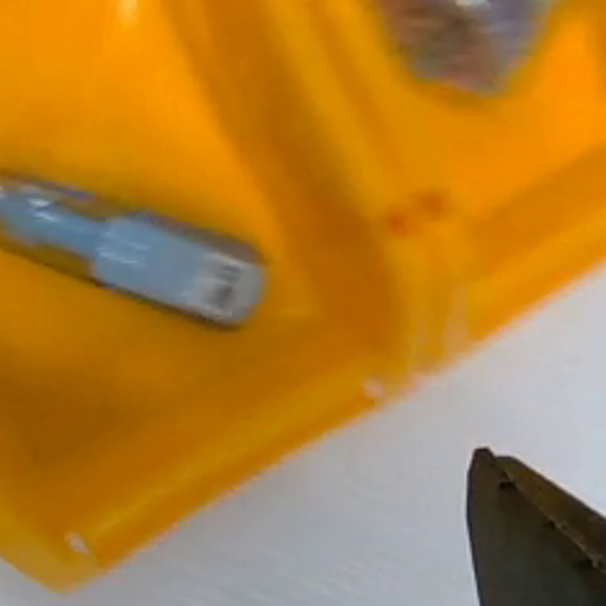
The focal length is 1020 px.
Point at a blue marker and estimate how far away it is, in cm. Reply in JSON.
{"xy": [205, 274], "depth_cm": 28.4}
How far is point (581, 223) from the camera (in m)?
0.287
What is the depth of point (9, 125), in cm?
27.6
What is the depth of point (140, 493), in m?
0.263
